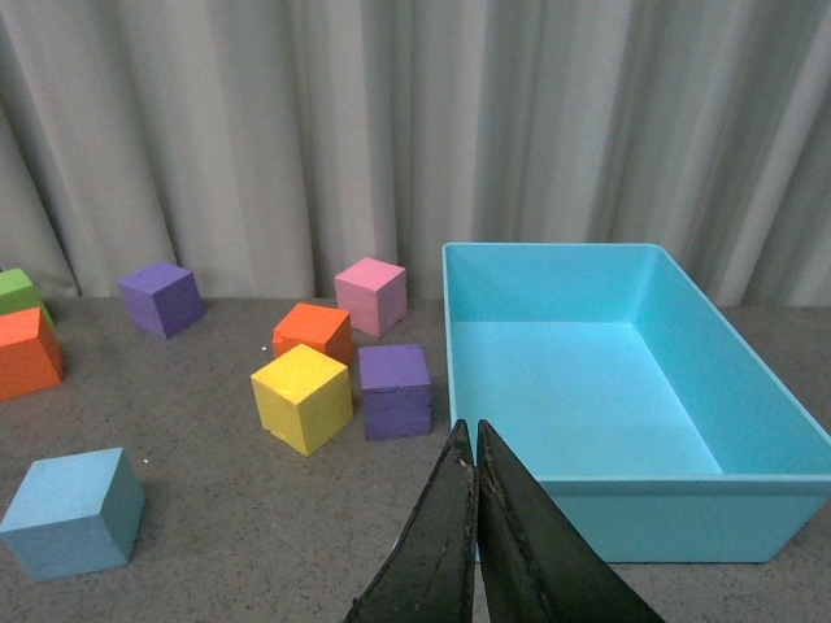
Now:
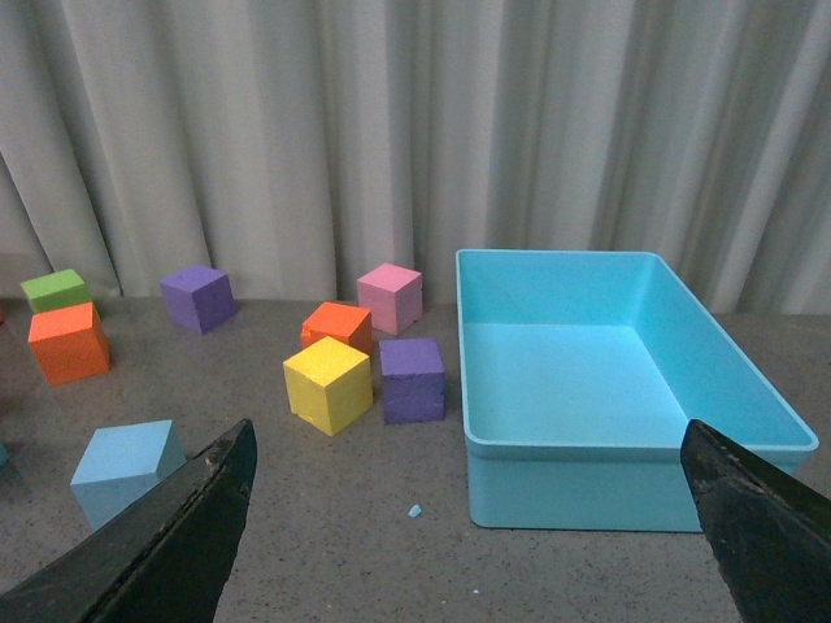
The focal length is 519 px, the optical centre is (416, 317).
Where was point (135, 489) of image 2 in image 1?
[78, 534]
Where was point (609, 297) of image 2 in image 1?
[608, 293]
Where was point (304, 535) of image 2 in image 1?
[275, 576]
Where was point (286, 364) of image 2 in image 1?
[254, 377]
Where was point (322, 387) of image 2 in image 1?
[294, 404]
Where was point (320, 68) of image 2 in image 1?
[288, 42]
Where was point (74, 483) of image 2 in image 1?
[3, 530]
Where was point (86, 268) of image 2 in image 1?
[36, 266]
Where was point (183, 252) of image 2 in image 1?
[144, 249]
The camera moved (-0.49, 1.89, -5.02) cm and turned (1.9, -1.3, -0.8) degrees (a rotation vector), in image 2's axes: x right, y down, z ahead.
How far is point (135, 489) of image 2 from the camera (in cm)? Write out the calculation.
Match in image 1: (78, 534)
Lens distortion: small
With the camera's turn undone = (78, 534) rotated by (-1.9, 1.3, 0.8) degrees = (87, 546)
Parallax in y = 546 − 489 = 57 px
Pixels from centre = 546 − 317 = 229 px
Depth = (focal length × move down − pixels from centre × move ahead) ÷ parallax = (519 × 1.89 − 229 × (-5.02)) ÷ 57 = (980.91 − (-1149.58)) ÷ 57 = 2130.49 ÷ 57 = 37.4 cm
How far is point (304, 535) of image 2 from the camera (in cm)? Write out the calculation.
Match in image 1: (275, 576)
Lens distortion: small
With the camera's turn undone = (275, 576) rotated by (-1.9, 1.3, 0.8) degrees = (282, 594)
Parallax in y = 594 − 535 = 59 px
Pixels from centre = 594 − 317 = 277 px
Depth = (focal length × move down − pixels from centre × move ahead) ÷ parallax = (519 × 1.89 − 277 × (-5.02)) ÷ 59 = (980.91 − (-1390.54)) ÷ 59 = 2371.45 ÷ 59 = 40.2 cm
